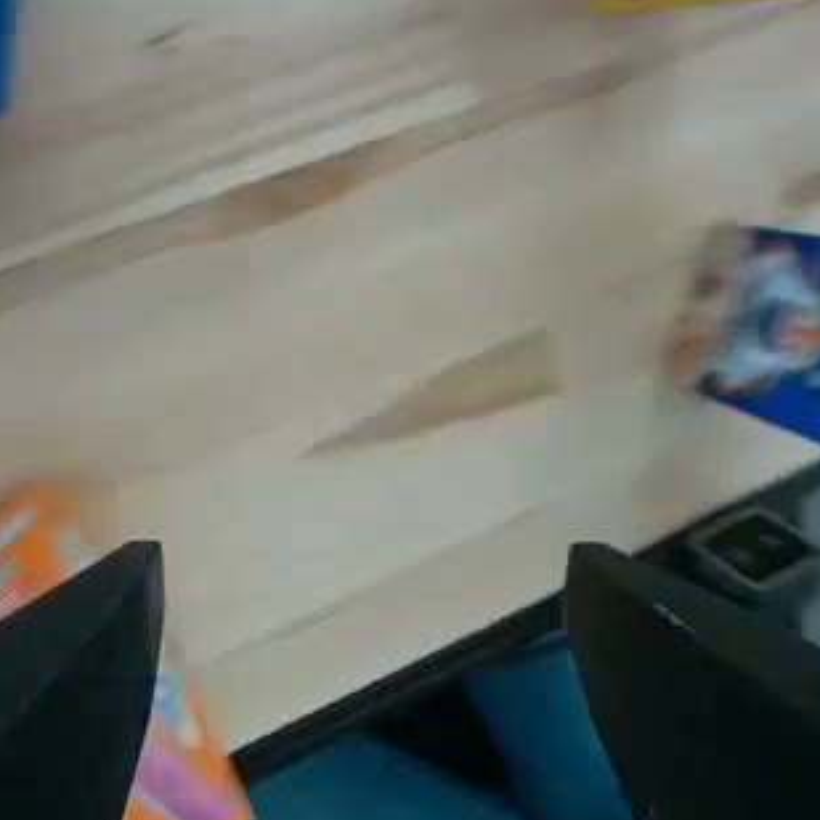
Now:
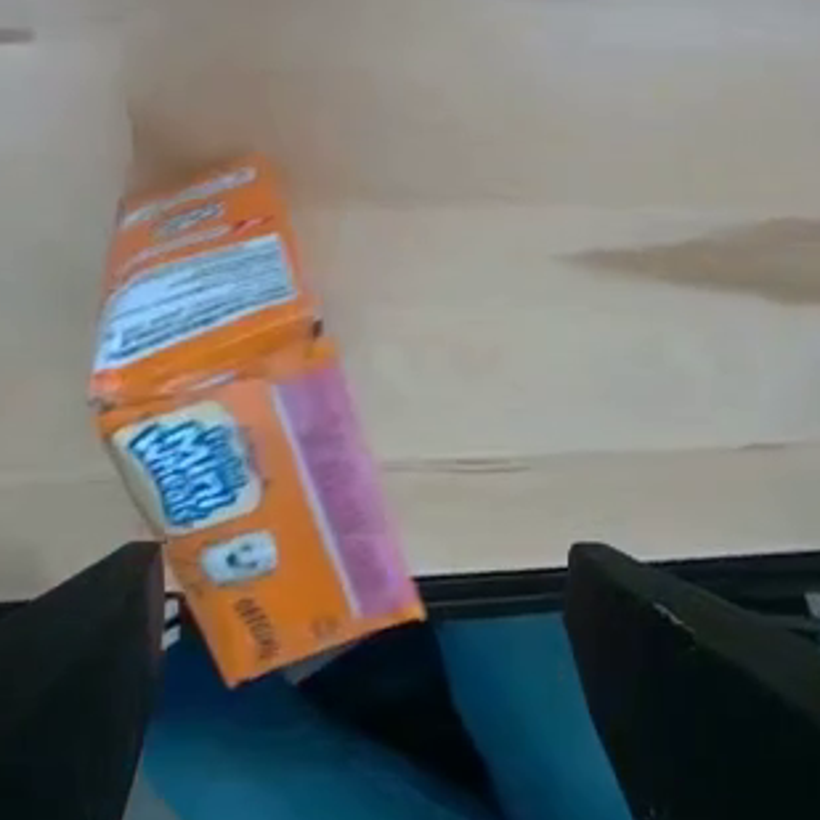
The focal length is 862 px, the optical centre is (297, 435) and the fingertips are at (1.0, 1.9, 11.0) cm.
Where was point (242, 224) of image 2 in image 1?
[29, 579]
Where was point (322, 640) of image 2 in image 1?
out of view
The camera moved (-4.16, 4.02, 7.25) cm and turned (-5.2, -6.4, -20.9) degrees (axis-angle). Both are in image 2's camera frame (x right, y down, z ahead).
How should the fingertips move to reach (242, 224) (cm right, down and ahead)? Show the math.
Match in image 1: (29, 579)
Lens distortion: small
With the camera's turn undone = (29, 579) rotated by (5.2, 6.4, 20.9) degrees = (112, 414)
Shift in y = 414 - 224 = 190 px
Pixels from centre = 414 - 435 = -21 px
Depth = (focal length · move down - pixels from centre · move ahead) / shift = (862 · 4.02 - (-21) · 7.25) / 190 = (3465.24 - (-152.25)) / 190 = 3617.49 / 190 = 19.0 cm
Right of the camera = (x - centre x) · depth / focal length = (242 - 297) · 19.0 / 862 = -1.2 cm
Down from the camera = (y - centre y) · depth / focal length = (224 - 435) · 19.0 / 862 = -4.7 cm
Offset = (right, down, depth) - fingertips = (-1.2, -4.7, 19.0) - (1.0, 1.9, 11.0) = (-2.2, -6.6, 8.0) cm
Between the fingers? no
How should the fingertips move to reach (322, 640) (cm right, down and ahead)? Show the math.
Match in image 1: out of view, so can't triangulate
Estimated depth ≈ 16.8 cm
Right of the camera = (x - centre x) · depth / focal length = (322 - 297) · 16.8 / 862 = 0.5 cm
Down from the camera = (y - centre y) · depth / focal length = (640 - 435) · 16.8 / 862 = 4.0 cm
Offset = (right, down, depth) - fingertips = (0.5, 4.0, 16.8) - (1.0, 1.9, 11.0) = (-0.5, 2.1, 5.8) cm
Between the fingers? no
